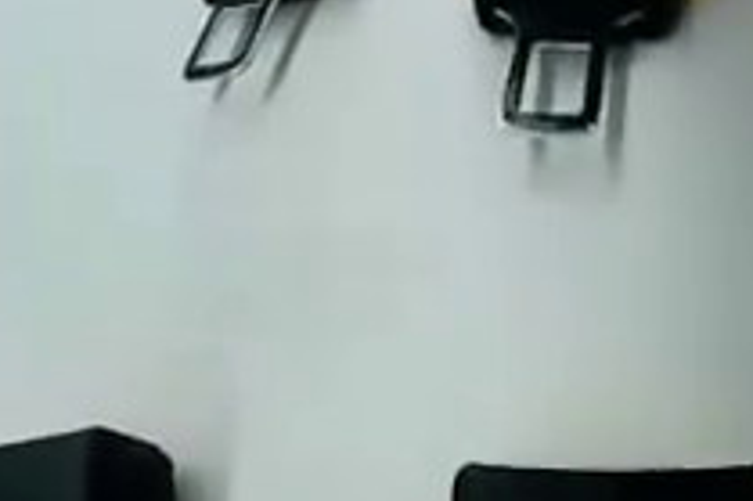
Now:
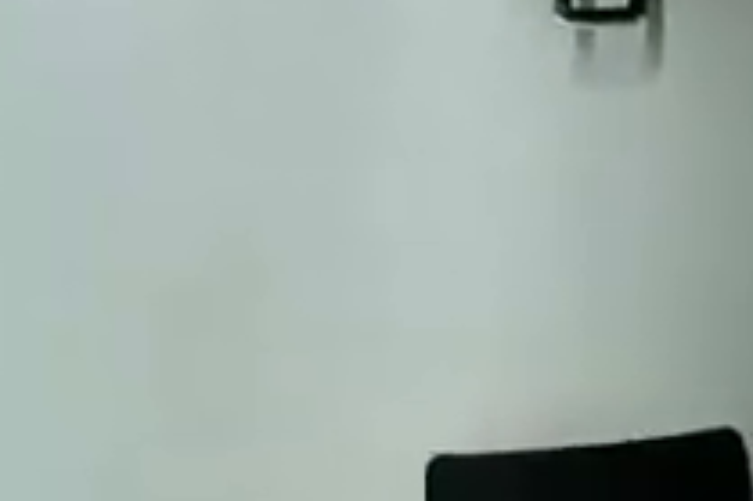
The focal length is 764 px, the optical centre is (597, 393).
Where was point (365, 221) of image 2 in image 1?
[42, 239]
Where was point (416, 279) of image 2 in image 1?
[59, 287]
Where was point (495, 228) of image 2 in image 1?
[116, 245]
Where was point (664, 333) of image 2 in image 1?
[205, 336]
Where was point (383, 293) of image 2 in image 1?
[37, 298]
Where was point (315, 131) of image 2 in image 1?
[33, 163]
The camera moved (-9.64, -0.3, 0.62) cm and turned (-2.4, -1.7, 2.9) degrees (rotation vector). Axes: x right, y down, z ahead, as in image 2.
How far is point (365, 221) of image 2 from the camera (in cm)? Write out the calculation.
Match in image 1: (42, 239)
Lens distortion: too large to triangulate
Estimated depth ≈ 16.0 cm
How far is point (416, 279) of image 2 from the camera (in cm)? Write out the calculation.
Match in image 1: (59, 287)
Lens distortion: too large to triangulate
Estimated depth ≈ 15.5 cm
